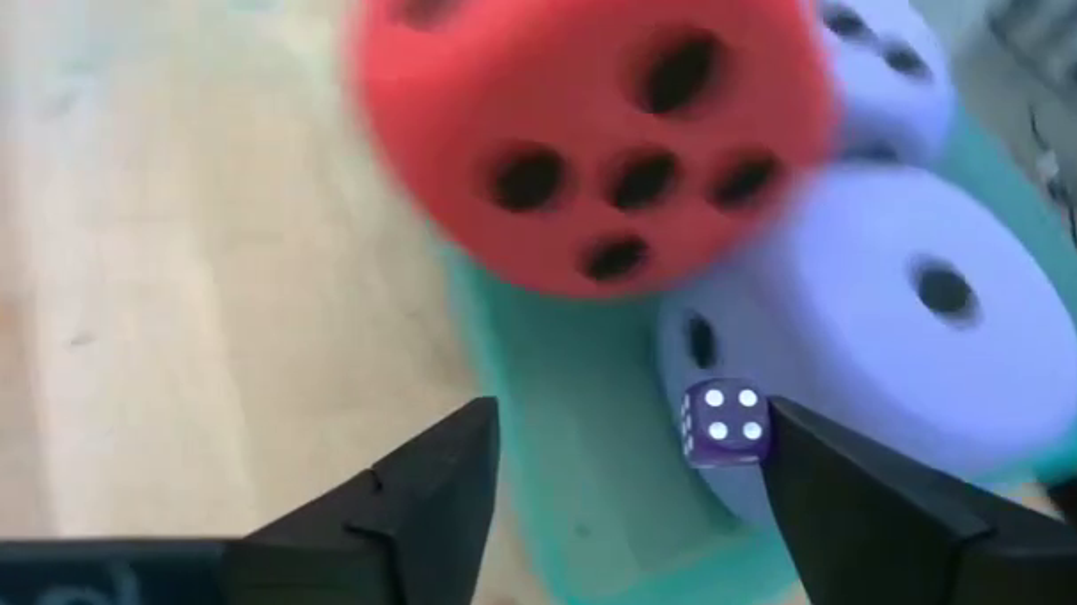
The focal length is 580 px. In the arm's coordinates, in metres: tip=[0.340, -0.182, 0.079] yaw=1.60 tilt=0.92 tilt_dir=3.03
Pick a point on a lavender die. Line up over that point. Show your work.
Lavender die: pixel (923, 337)
Going straight down, the gripper lands at: (559, 514)
Error right in the image: about 0.069 m
Error up in the image: about 0.023 m
Image right, in the arm's axes = (cos(yaw), sin(yaw)) = (cos(1.60), sin(1.60)) = (-0.029, 1.000)
Image up, in the arm's axes = (-sin(yaw), cos(yaw)) = (-1.000, -0.029)
Move = error right * image right + error up * image up = 0.069 * (-0.029, 1.000) + 0.023 * (-1.000, -0.029) = (-0.025, 0.068) m
Target = tip + move = (0.340, -0.182) + (-0.025, 0.068) = (0.315, -0.114) m
Length of the move = sqrt((-0.025)^2 + 0.068^2) = 0.072 m
Lined up before the move (within 0.02 m)? 0.072 >= 0.02, so no
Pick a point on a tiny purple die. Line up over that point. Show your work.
Tiny purple die: pixel (728, 423)
Going straight down, the gripper lands at: (559, 514)
Error right in the image: about 0.016 m
Error up in the image: about -0.003 m
Image right, in the arm's axes = (cos(yaw), sin(yaw)) = (cos(1.60), sin(1.60)) = (-0.029, 1.000)
Image up, in the arm's axes = (-sin(yaw), cos(yaw)) = (-1.000, -0.029)
Move = error right * image right + error up * image up = 0.016 * (-0.029, 1.000) + (-0.003) * (-1.000, -0.029) = (0.003, 0.016) m
Target = tip + move = (0.340, -0.182) + (0.003, 0.016) = (0.343, -0.166) m
Length of the move = sqrt(0.003^2 + 0.016^2) = 0.016 m
Lined up before the move (within 0.02 m)? 0.016 < 0.02, so yes
